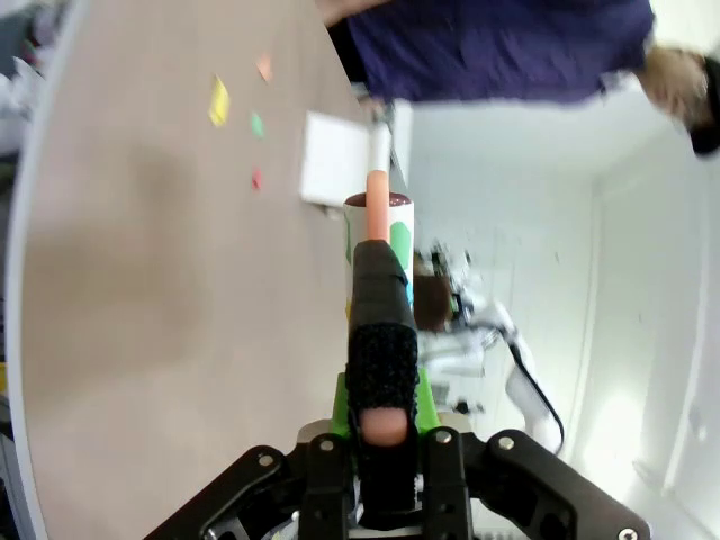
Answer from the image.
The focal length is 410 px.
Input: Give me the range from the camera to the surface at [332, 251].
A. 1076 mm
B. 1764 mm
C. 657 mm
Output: C. 657 mm
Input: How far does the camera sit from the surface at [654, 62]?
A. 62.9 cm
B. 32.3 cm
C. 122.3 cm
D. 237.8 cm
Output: A. 62.9 cm
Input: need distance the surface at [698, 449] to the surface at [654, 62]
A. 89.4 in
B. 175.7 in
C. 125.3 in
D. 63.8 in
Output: A. 89.4 in
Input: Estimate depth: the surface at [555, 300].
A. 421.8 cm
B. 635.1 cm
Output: A. 421.8 cm
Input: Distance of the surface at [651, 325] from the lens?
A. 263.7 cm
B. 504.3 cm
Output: A. 263.7 cm
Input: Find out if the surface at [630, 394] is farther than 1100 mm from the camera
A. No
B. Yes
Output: B. Yes
